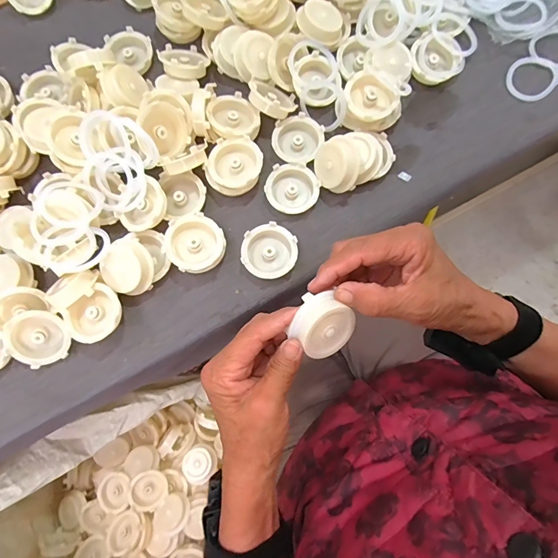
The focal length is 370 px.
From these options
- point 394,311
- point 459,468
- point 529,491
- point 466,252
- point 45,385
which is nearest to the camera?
point 529,491

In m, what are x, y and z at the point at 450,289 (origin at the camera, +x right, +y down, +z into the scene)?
(0.128, 0.008, 0.278)

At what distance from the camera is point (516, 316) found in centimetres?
29.5

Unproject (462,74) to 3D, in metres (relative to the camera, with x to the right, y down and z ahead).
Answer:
(0.221, -0.246, 0.450)

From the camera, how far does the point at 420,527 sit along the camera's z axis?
210mm

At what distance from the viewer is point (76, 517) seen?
24.03 inches

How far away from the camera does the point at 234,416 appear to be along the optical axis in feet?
0.874

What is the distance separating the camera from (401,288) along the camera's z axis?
27.3 centimetres

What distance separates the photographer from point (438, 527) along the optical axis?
20.1 centimetres

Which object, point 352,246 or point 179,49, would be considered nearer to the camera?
point 352,246

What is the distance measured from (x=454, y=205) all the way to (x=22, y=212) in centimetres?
115.3

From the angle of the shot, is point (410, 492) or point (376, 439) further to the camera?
point (376, 439)

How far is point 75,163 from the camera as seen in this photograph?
1.284 ft

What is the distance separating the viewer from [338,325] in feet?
0.939

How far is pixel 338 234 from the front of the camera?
417 millimetres

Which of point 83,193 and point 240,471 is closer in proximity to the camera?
point 240,471

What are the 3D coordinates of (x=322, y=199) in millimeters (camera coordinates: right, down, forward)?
(50, -90, 425)

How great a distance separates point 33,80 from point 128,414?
17.62 inches

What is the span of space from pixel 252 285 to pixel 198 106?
0.197 meters

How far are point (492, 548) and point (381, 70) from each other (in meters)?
0.433

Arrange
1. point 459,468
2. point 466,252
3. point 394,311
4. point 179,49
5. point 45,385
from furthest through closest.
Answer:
1. point 466,252
2. point 179,49
3. point 45,385
4. point 394,311
5. point 459,468

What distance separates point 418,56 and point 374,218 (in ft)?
0.670

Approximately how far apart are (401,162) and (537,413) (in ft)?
0.931
